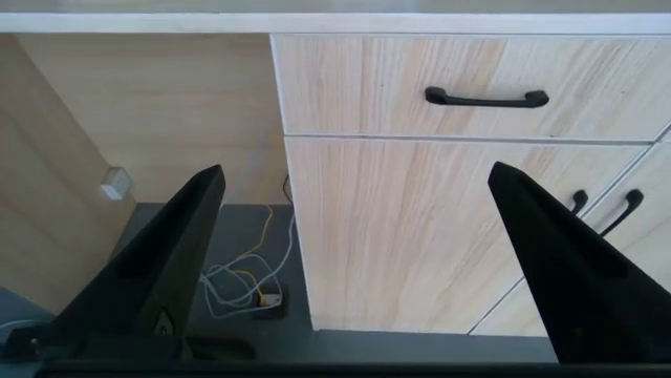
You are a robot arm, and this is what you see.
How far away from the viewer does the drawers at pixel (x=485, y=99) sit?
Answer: about 38.6 centimetres
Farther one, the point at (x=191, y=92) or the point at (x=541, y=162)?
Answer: the point at (x=191, y=92)
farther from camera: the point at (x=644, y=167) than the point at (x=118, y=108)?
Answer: no
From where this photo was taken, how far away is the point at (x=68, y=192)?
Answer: about 111.0 centimetres
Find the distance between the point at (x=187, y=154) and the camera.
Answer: about 124.6 centimetres
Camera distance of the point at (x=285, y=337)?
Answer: about 117.3 centimetres
